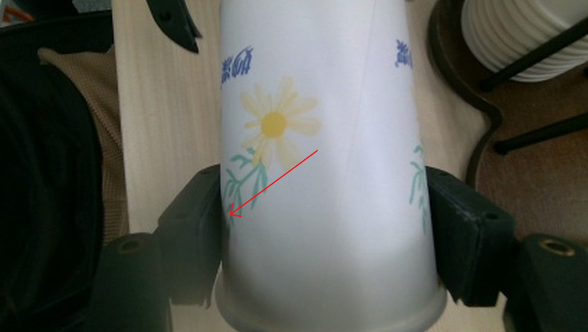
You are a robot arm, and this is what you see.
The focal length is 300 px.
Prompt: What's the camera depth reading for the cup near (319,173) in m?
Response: 0.055

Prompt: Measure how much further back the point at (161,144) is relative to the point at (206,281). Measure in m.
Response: 0.108

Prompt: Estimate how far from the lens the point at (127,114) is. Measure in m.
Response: 0.177

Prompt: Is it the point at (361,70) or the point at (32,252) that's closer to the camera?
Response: point at (361,70)

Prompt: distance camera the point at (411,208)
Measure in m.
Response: 0.061

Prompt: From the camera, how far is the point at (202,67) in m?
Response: 0.184

